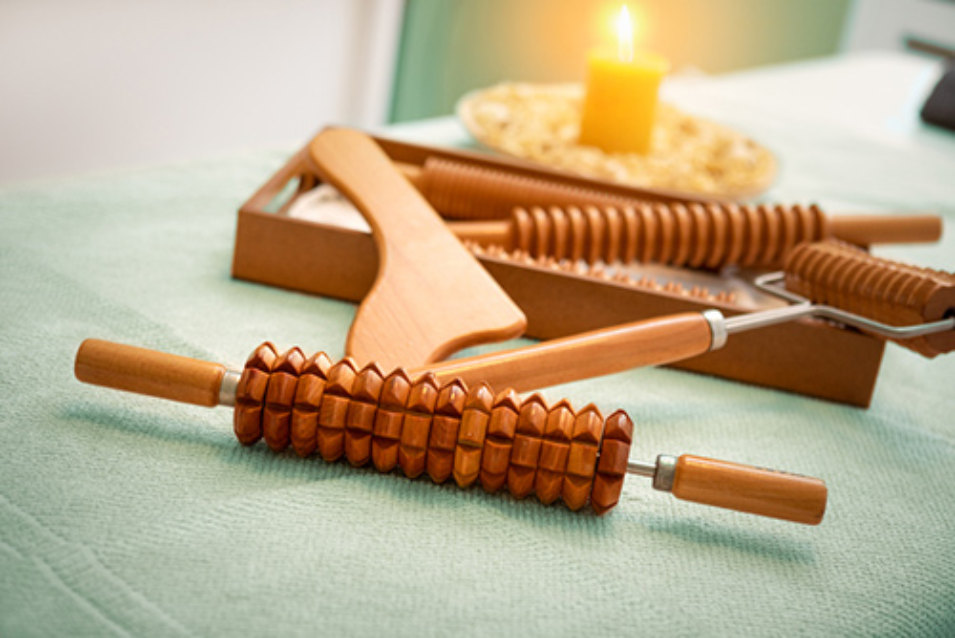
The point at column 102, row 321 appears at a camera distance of 0.884 metres.
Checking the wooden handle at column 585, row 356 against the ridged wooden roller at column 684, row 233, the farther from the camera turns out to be the ridged wooden roller.
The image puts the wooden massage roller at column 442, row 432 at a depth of 0.738 metres.
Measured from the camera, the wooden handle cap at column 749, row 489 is 0.733 metres away.
